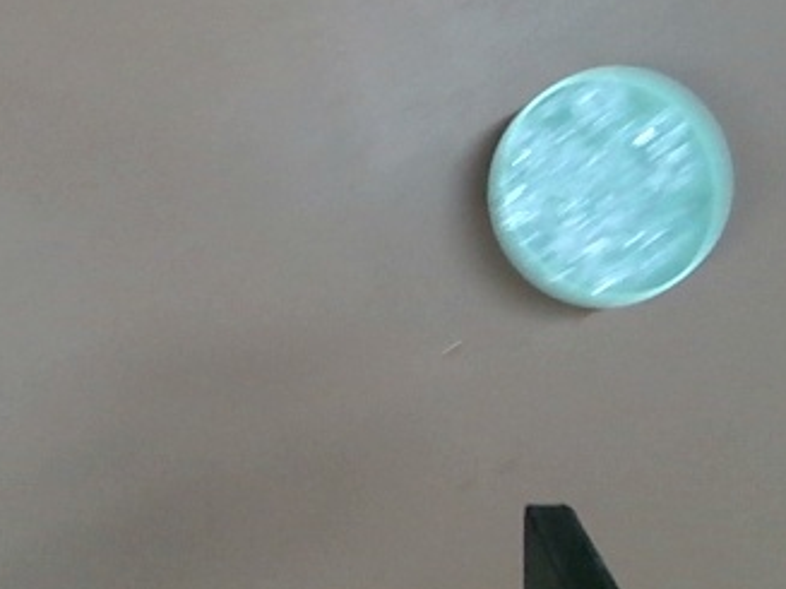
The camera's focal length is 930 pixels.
Q: Would you mind estimating how wide the green bowl near (609, 171) is?
A: About 14.7 centimetres
